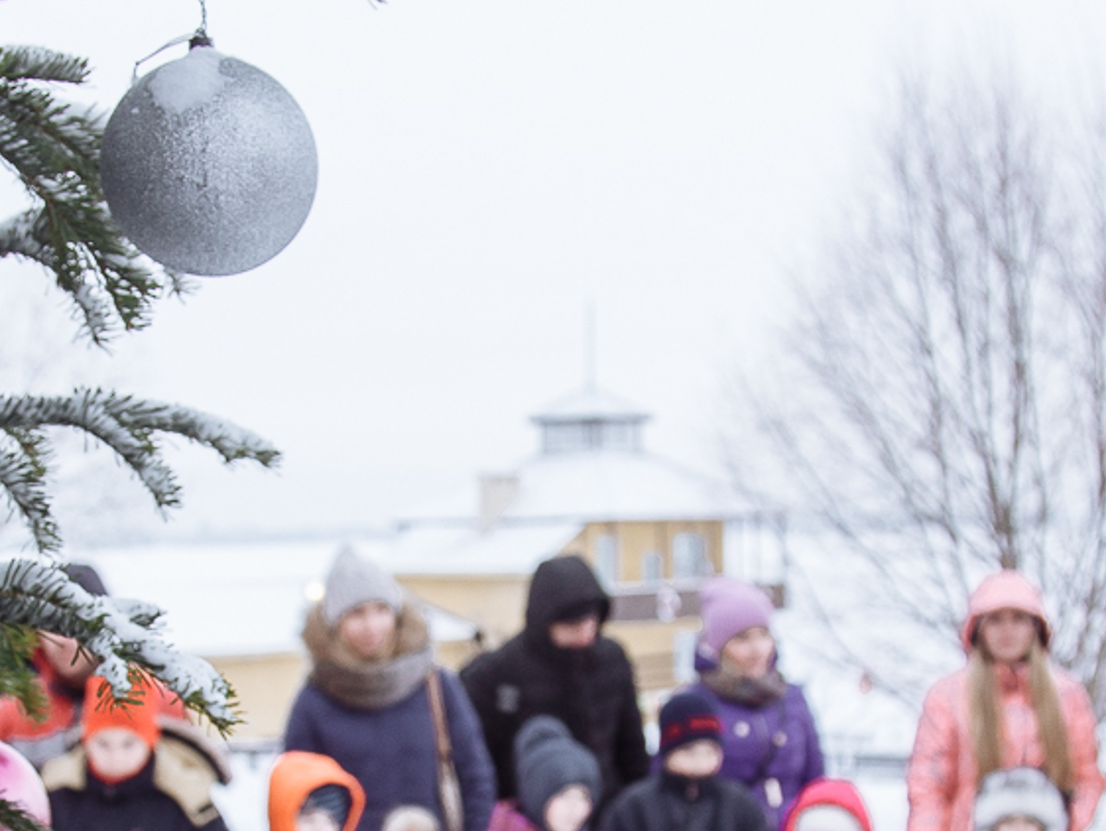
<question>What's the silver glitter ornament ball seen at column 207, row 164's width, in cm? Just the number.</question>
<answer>7.8</answer>
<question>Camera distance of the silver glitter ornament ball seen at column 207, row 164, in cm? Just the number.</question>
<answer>79.7</answer>
